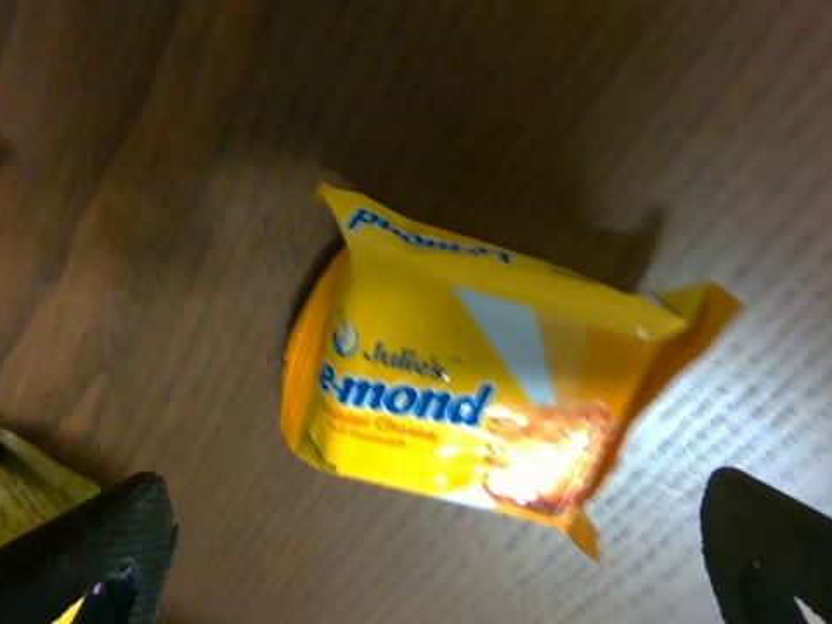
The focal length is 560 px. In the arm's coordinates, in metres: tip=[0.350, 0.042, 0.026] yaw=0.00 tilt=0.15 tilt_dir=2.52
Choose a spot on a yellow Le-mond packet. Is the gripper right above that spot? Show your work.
Yellow Le-mond packet: at (477, 366)
Where the gripper would land: (435, 472)
Offset right in the image: about 0.007 m
Offset up in the image: about 0.023 m
Image right, in the arm's axes = (cos(yaw), sin(yaw)) = (cos(0.00), sin(0.00)) = (1.000, 0.000)
Image up, in the arm's axes = (-sin(yaw), cos(yaw)) = (0.000, 1.000)
Move = offset right * image right + offset up * image up = 0.007 * (1.000, 0.000) + 0.023 * (0.000, 1.000) = (0.007, 0.023) m
Target = tip + move = (0.350, 0.042) + (0.007, 0.023) = (0.357, 0.065) m
Length of the move = sqrt(0.007^2 + 0.023^2) = 0.024 m
Lined up (within 0.02 m)? 0.024 >= 0.02, so no
